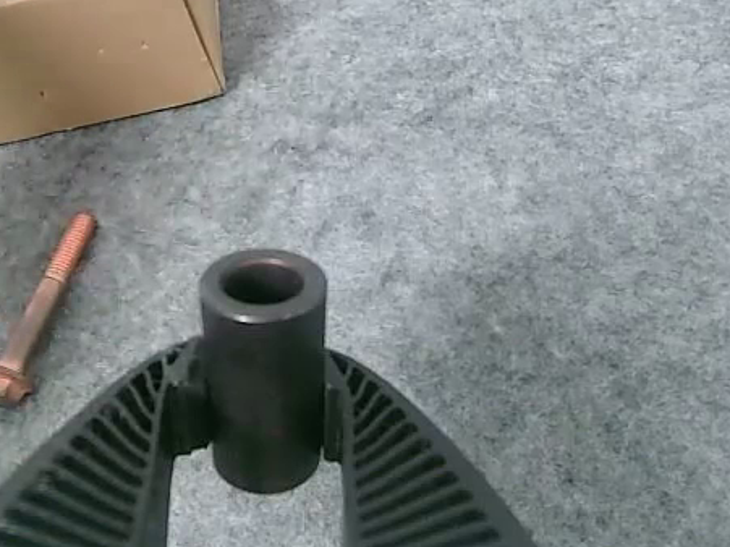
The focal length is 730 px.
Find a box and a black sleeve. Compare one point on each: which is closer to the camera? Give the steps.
Box: pixel (18, 50), depth ~ 26.3 cm
Black sleeve: pixel (263, 366), depth ~ 11.4 cm
Comparison: 11.4 < 26.3
Closer: black sleeve
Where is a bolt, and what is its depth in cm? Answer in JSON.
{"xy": [36, 314], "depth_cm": 25.7}
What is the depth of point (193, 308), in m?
0.26
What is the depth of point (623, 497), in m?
0.20
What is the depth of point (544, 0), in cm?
29.4
